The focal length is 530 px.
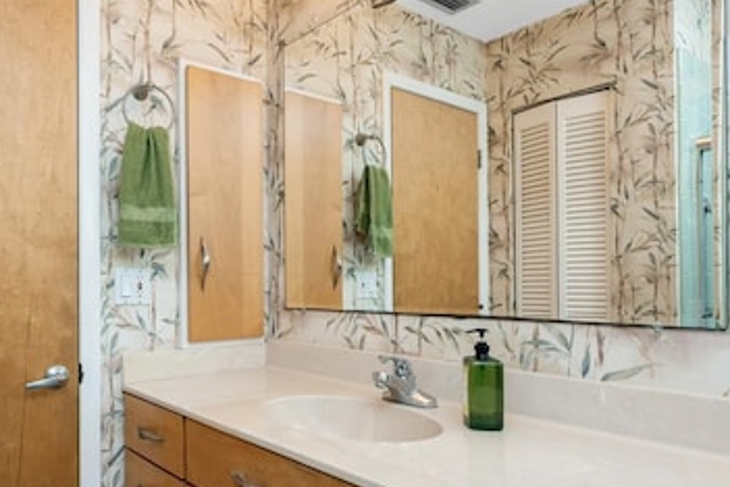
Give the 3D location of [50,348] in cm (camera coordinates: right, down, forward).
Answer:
(-90, 30, 137)

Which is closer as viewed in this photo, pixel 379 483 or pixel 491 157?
pixel 379 483

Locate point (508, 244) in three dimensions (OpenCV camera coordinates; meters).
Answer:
(0.32, 0.00, 1.38)

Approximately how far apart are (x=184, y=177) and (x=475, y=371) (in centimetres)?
110

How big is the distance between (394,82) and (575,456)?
109 centimetres

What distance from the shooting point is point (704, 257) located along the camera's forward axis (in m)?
1.12

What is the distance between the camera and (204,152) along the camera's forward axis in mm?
1781

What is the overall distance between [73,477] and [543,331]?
1326 millimetres

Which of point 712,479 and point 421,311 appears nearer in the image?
point 712,479

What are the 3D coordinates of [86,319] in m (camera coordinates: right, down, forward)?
(-0.83, 0.23, 1.44)

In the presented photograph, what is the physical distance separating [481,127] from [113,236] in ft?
3.61

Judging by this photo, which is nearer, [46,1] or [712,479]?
[712,479]

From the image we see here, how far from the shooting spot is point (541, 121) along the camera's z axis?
134 centimetres

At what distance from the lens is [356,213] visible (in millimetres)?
1746

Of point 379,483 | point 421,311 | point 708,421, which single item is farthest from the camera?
point 421,311

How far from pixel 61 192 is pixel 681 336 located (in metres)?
1.52

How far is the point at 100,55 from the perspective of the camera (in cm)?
154

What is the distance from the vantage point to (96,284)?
1.47 m

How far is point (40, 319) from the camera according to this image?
4.43ft

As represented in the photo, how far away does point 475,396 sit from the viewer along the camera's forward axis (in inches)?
48.5

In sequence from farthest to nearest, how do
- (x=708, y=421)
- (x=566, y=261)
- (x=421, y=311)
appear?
(x=421, y=311) → (x=566, y=261) → (x=708, y=421)

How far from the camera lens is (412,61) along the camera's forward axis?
160 centimetres

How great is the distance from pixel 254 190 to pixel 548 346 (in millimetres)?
1113
